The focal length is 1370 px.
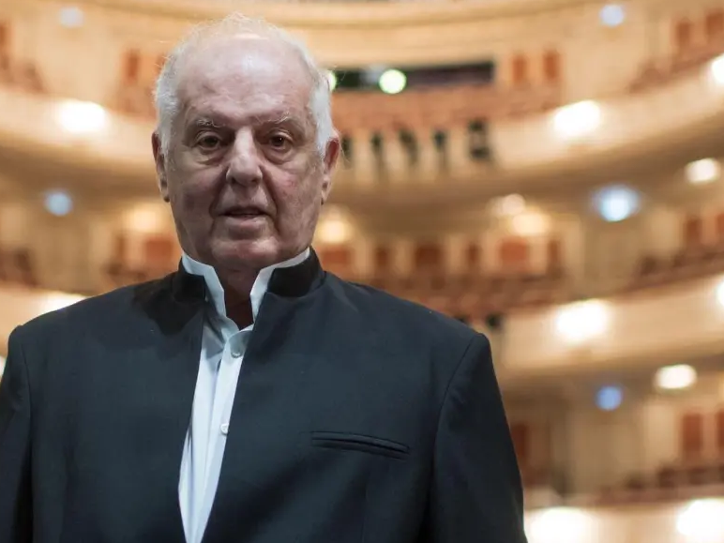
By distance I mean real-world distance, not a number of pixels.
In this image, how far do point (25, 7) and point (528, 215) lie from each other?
9020 millimetres

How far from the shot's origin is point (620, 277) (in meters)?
21.7

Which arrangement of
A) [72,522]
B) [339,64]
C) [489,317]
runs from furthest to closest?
1. [339,64]
2. [489,317]
3. [72,522]

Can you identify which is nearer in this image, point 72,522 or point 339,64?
point 72,522

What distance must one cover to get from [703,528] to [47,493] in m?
15.9

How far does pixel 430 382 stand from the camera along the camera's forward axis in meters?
2.04

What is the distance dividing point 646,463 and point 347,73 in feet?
26.7

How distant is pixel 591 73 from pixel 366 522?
21530mm

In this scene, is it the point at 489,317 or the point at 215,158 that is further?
the point at 489,317

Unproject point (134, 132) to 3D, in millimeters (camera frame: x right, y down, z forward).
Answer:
(-3538, -2164, 21186)

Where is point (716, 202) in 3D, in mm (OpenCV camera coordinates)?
(5299, -1035, 21120)

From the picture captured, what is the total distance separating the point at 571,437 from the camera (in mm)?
20905

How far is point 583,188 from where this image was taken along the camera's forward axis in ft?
70.6

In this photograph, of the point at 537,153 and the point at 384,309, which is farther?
the point at 537,153

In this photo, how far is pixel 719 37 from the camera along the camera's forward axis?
2135 cm

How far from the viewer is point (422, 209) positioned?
22.7 meters

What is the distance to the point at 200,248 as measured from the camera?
2076 mm

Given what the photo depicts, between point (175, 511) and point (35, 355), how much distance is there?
1.22 feet

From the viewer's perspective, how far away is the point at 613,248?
2198cm

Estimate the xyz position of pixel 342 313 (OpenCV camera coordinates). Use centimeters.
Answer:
(-3, 7, 213)

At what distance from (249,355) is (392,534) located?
334 mm

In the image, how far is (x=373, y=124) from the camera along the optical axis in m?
22.8

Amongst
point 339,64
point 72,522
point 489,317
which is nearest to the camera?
point 72,522
